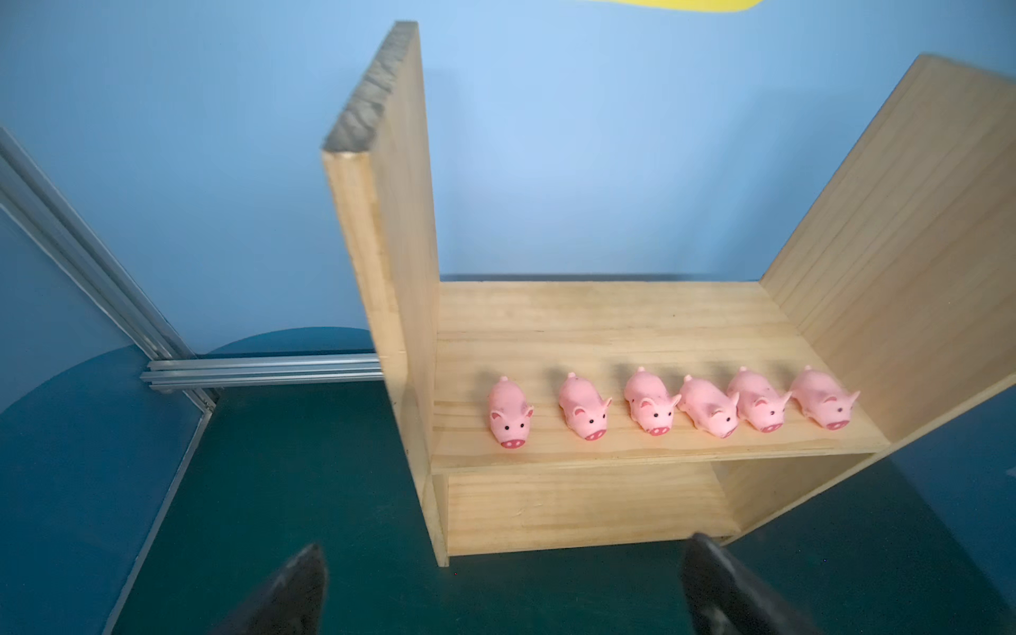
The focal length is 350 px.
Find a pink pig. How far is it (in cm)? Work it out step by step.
Position in the image: (827, 404)
Edge pixels: (811, 418), (833, 378)
Apparent size = sqrt((833 - 811)^2 + (418 - 378)^2) = 46 px
Real size ≈ 3.7 cm
Depth = focal length * real size / apparent size = 350 * 3.7 / 46 = 28.2 cm
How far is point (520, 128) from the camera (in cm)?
36.5
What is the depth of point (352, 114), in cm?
12.3
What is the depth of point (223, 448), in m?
0.535
